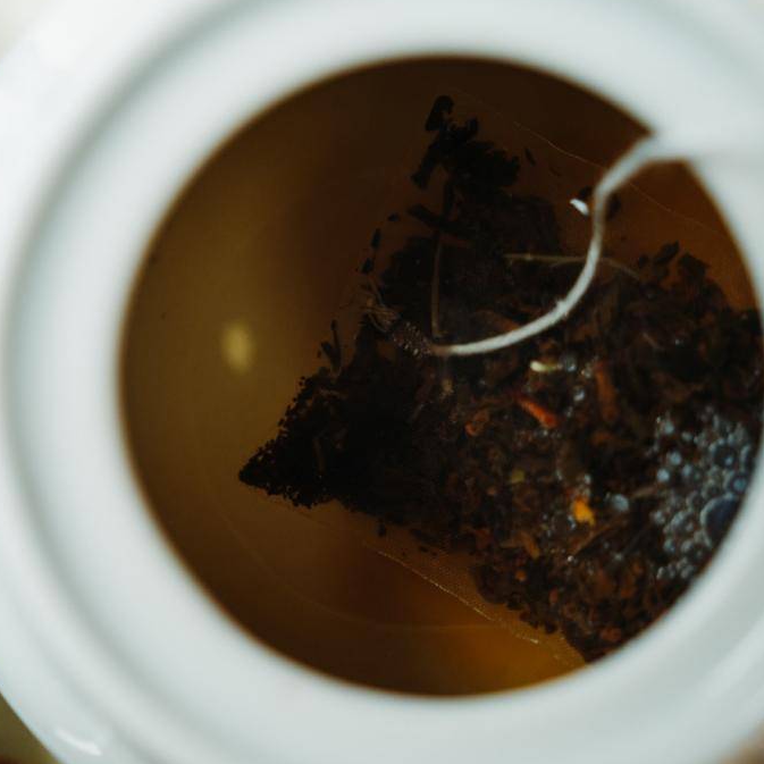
the pyramid tea bag aperture needed = 58mm
camera depth of the pyramid tea bag = 160mm
